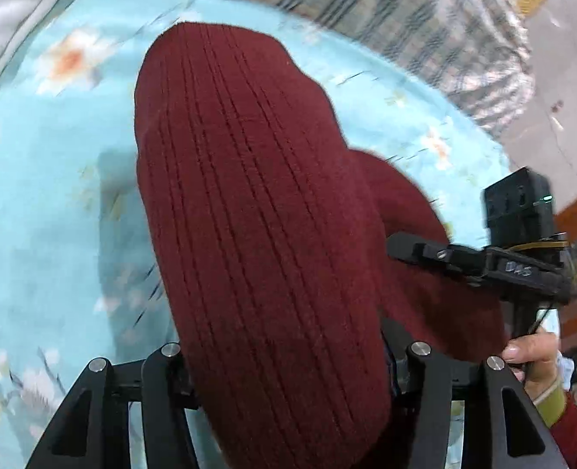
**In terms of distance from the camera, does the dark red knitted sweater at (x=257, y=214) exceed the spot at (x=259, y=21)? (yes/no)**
No

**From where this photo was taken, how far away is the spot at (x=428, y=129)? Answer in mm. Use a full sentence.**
The estimated depth of the spot at (x=428, y=129) from the camera is 432 mm.

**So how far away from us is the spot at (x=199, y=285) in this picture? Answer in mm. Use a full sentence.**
The depth of the spot at (x=199, y=285) is 73 mm.

